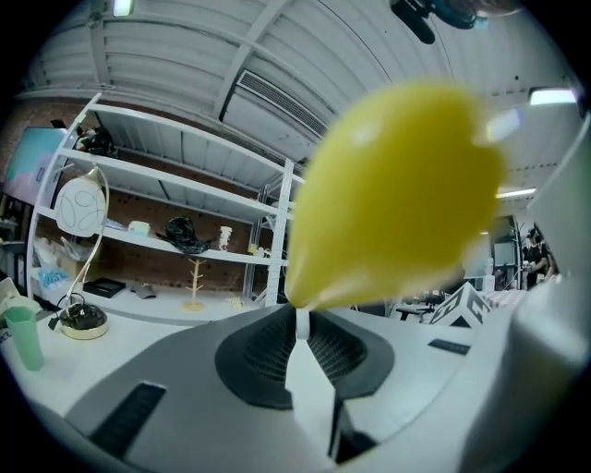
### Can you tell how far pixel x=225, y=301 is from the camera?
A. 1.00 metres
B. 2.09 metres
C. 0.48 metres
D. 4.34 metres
A

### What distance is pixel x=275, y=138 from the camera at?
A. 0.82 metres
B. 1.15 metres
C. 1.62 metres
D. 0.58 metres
C

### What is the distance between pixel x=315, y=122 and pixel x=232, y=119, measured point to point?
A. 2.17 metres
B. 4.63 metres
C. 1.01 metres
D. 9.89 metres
C

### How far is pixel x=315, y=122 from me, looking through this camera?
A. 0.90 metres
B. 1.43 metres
B

